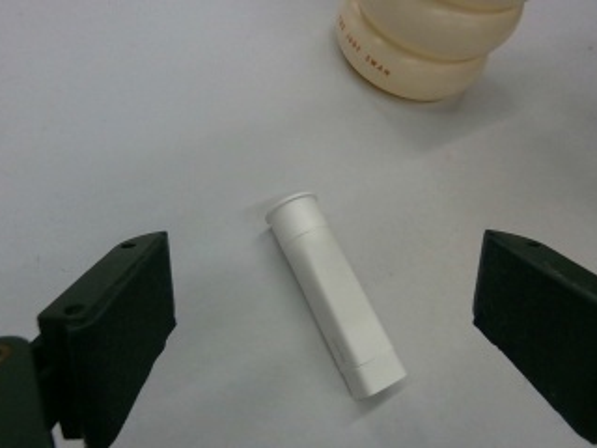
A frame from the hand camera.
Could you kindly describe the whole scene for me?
A slim white tube-like object with a flared round end lies on a pale, plain surface. Part of a cream-coloured, ridged object can be seen at the top right. Dark gripper jaws reach in from the left and right edges.
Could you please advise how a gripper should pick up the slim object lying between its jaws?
Turn the jaws to line up with its long sides and close them gently around the middle.
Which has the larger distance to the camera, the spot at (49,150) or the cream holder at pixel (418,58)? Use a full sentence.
From the camera's viewpoint, the farther of the spot at (49,150) and the cream holder at pixel (418,58) is the cream holder at pixel (418,58).
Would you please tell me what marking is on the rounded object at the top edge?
Small reddish-brown lettering
